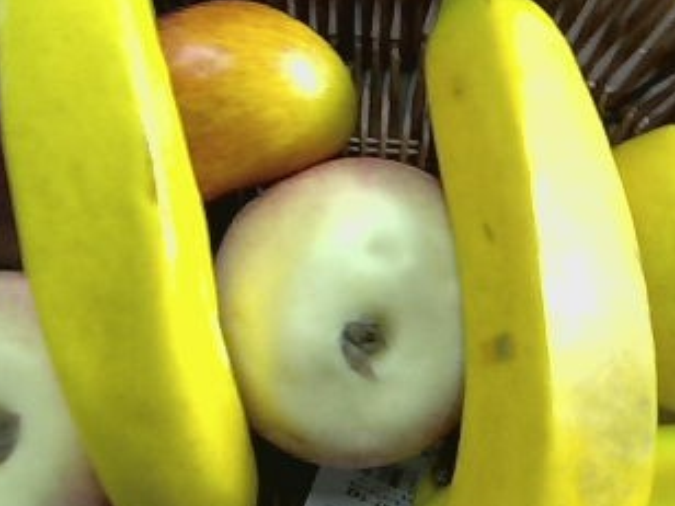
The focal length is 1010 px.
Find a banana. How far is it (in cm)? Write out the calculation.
Location: (108, 207)
Edges: (21, 230), (197, 194)
Span in pixels = sqrt((197 - 21)^2 + (230 - 194)^2) = 180 px
Physical span: about 4.0 cm
Distance from the camera = focal length * physical span / span in pixels = 1010 * 4.0 / 180 = 22.4 cm
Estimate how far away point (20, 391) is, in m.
0.25
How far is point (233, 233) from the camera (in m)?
0.26
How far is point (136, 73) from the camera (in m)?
0.23
